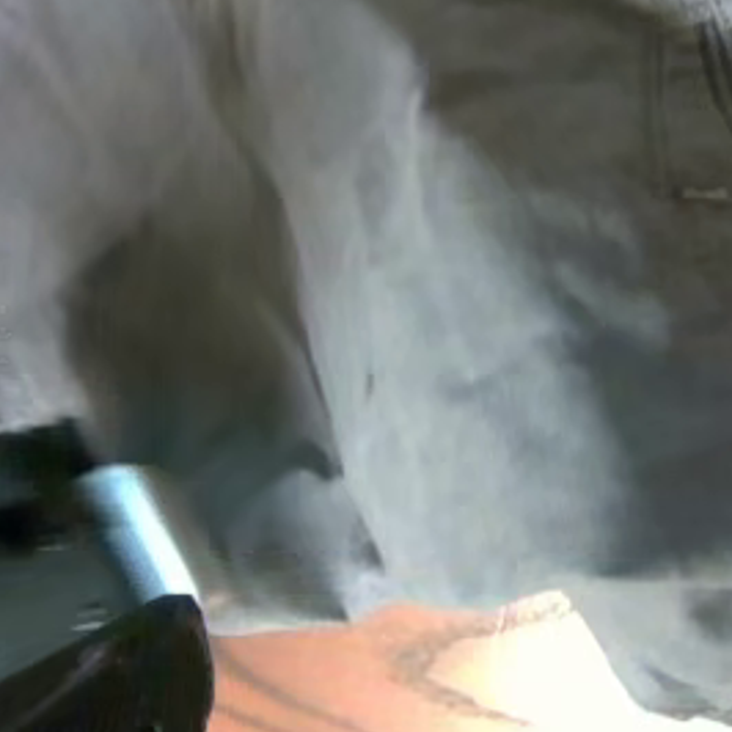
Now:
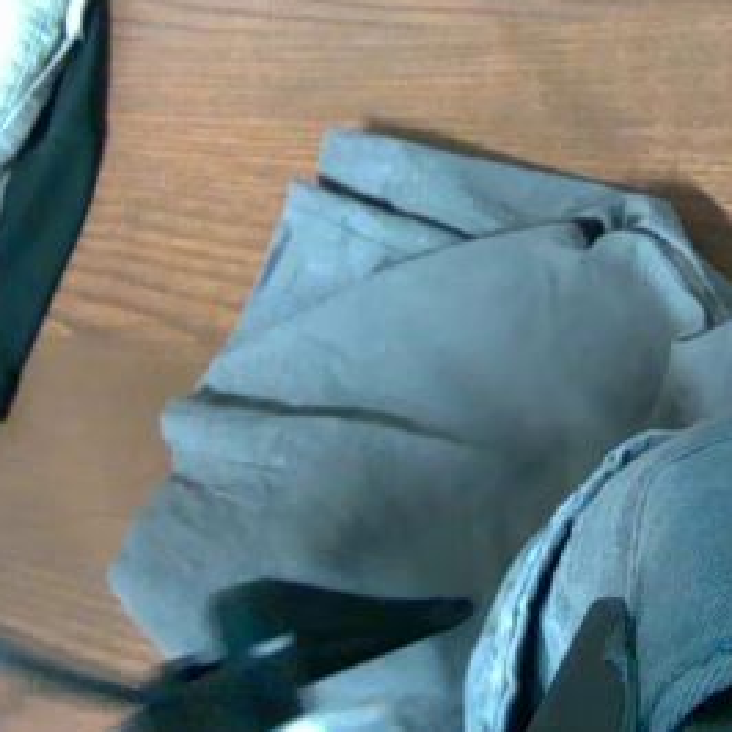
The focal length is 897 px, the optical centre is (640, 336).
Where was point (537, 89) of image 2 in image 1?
out of view
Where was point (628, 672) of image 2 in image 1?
on the gripper
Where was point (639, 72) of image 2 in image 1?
out of view
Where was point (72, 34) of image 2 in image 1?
out of view
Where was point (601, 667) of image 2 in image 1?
on the gripper
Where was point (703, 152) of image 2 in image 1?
out of view
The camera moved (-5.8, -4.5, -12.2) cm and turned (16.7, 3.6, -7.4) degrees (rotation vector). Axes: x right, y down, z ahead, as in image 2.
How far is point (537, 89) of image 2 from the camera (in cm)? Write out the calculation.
In image 1: out of view, so can't triangulate
Estimated depth ≈ 47.2 cm
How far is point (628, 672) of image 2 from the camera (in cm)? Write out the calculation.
In image 1: it moves with the camera, so can't triangulate
Estimated depth ≈ 7.8 cm
